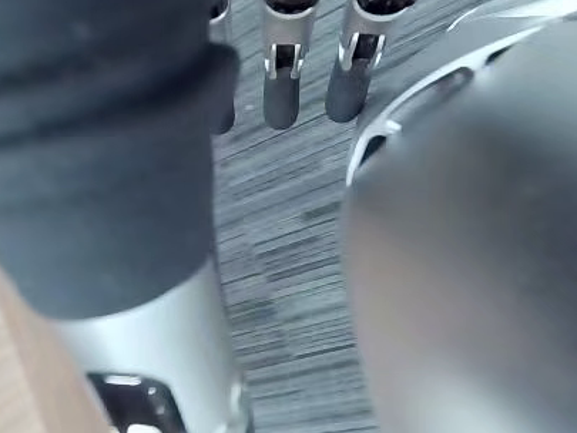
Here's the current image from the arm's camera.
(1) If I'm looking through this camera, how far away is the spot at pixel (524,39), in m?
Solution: 0.136 meters
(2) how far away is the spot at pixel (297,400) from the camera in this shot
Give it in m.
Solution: 0.664 meters
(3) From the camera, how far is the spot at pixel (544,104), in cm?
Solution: 11.6 centimeters
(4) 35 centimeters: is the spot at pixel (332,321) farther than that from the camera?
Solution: Yes
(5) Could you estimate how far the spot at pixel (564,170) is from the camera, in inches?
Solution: 4.0 inches
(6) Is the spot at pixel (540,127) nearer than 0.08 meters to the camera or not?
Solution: No
